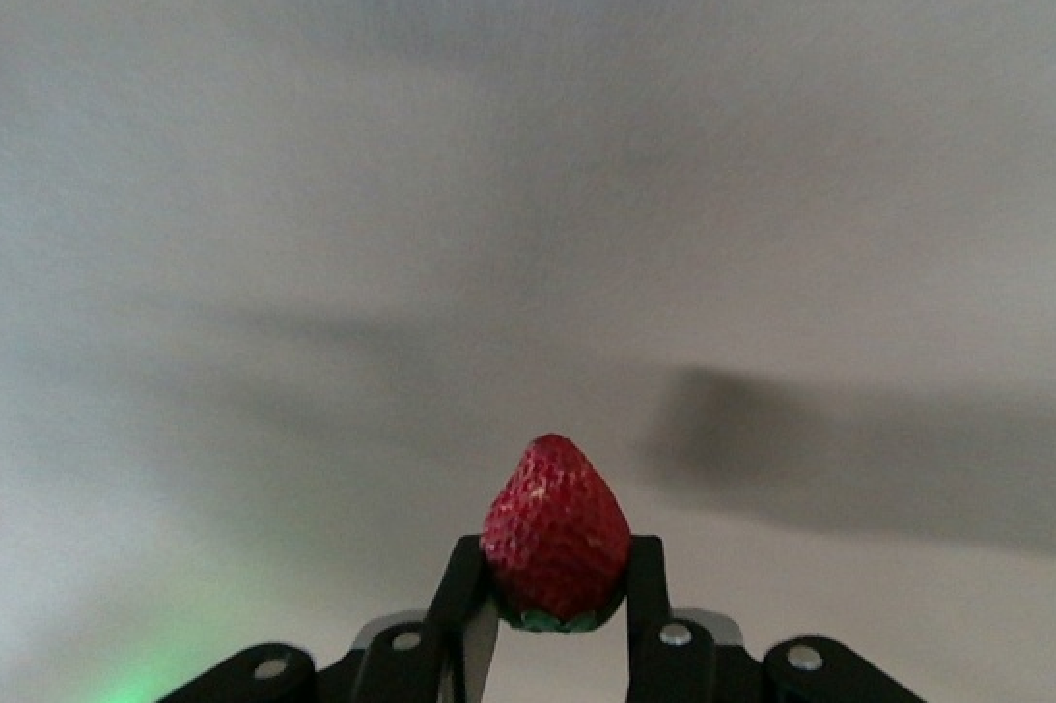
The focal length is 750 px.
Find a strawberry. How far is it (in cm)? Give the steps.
Location: (555, 541)
Opposite edges: (521, 613), (593, 468)
Span in pixels = sqrt((593 - 521)^2 + (613 - 468)^2) = 162 px
Actual span: about 3.1 cm
Depth = focal length * actual span / span in pixels = 750 * 3.1 / 162 = 14.4 cm
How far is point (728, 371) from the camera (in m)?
0.171
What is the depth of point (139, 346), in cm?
24.2
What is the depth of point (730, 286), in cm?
16.1
